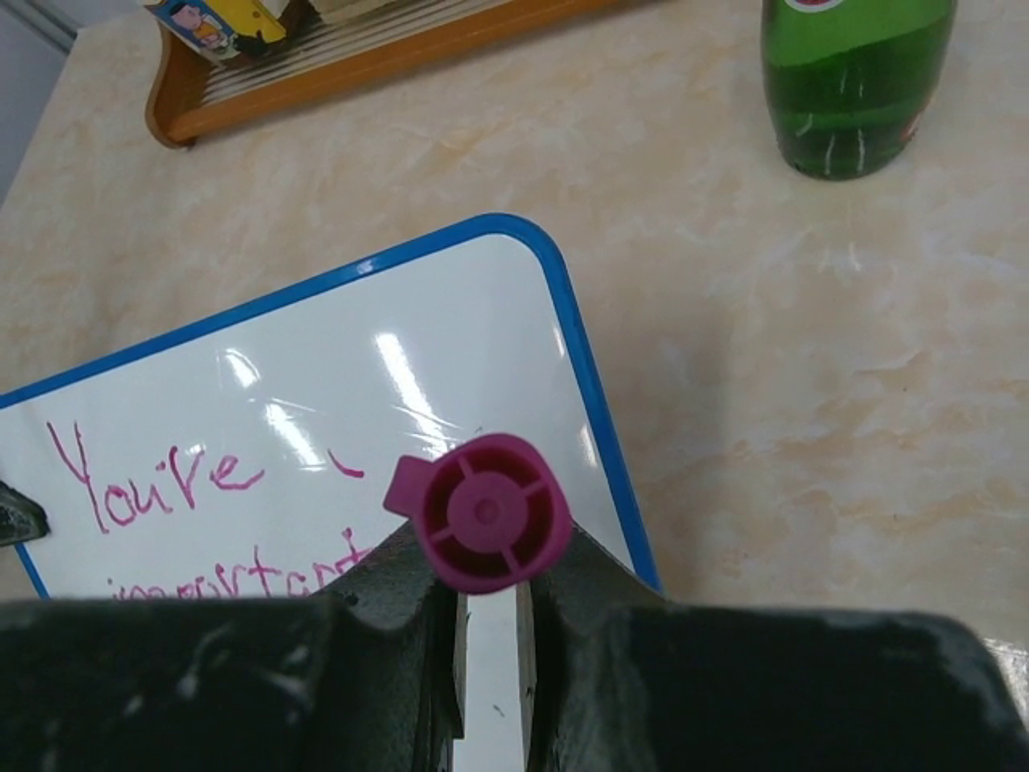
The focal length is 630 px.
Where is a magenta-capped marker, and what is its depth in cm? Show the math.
Position in the image: (484, 505)
Opposite edges: (418, 536), (556, 483)
Span in pixels = √((556 − 418)² + (536 − 483)²) = 148 px
Real span ≈ 1.7 cm
Depth = focal length × real span ÷ span in pixels = 630 × 1.7 ÷ 148 = 7.2 cm
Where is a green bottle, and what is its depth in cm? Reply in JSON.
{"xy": [852, 65], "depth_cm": 23.6}
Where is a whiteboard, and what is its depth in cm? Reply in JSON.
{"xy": [216, 459], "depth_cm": 24.4}
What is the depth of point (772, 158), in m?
0.317
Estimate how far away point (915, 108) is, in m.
0.259
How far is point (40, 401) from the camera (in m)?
0.268
